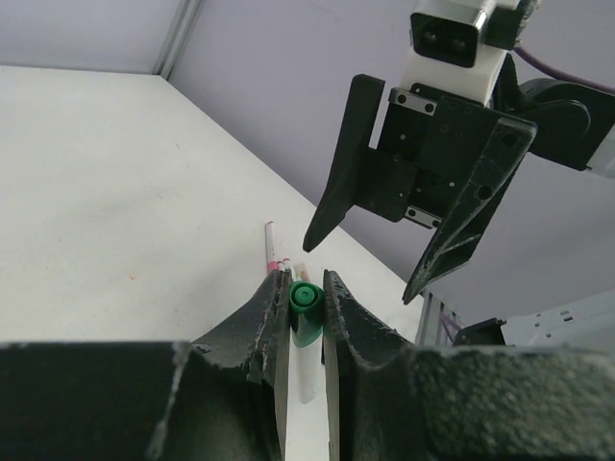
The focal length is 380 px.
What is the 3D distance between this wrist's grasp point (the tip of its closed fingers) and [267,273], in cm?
36.8

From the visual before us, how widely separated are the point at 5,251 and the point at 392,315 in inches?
19.98

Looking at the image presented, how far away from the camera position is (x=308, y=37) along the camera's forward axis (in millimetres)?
686

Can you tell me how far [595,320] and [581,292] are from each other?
34.6 centimetres

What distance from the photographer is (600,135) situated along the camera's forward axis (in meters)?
0.28

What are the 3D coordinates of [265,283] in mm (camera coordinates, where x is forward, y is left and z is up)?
(127, 14, -17)

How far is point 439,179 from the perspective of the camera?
270 millimetres

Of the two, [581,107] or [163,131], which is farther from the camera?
[163,131]

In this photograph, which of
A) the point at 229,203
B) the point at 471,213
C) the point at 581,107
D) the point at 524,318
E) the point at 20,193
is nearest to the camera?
the point at 471,213

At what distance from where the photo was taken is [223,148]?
2.299ft

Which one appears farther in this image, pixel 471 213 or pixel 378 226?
pixel 378 226

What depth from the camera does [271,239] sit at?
1.840ft

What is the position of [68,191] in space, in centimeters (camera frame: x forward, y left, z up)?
(41.8, 26.8, 4.8)

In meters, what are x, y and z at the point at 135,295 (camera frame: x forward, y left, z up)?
(0.372, 0.170, -0.060)

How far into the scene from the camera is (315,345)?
0.15 m

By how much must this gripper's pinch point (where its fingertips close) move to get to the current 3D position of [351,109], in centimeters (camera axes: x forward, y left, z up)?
(10.7, -2.9, 10.3)

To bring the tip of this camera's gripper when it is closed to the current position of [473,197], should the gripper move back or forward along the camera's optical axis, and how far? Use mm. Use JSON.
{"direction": "forward", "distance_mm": 76}

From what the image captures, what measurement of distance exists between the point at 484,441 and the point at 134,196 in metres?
0.51

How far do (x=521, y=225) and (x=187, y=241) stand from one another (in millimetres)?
556

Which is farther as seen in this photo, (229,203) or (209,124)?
(209,124)

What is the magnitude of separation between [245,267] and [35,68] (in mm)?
435

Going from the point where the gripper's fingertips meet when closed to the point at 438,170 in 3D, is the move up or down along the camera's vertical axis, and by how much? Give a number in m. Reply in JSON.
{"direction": "up", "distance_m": 0.062}

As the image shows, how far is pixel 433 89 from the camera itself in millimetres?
250

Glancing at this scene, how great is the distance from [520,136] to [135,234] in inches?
15.28

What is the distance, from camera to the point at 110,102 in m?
0.60

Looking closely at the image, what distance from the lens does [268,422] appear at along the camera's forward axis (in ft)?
0.23

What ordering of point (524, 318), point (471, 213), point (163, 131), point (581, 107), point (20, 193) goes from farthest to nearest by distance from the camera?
point (163, 131)
point (524, 318)
point (20, 193)
point (581, 107)
point (471, 213)
